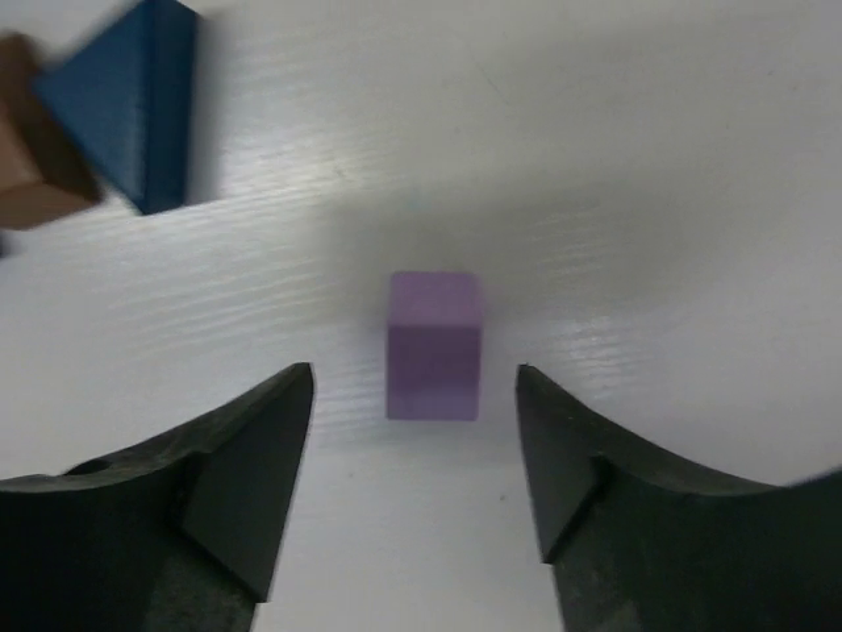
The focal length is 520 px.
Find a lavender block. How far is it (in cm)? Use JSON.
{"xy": [434, 348], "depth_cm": 15.8}
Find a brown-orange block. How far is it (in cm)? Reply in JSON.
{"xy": [48, 183], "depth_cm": 14.3}
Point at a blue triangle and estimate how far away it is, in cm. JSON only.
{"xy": [121, 95], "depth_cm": 13.1}
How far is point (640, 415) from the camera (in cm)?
19.4
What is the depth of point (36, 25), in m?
0.151
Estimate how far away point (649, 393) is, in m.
0.192
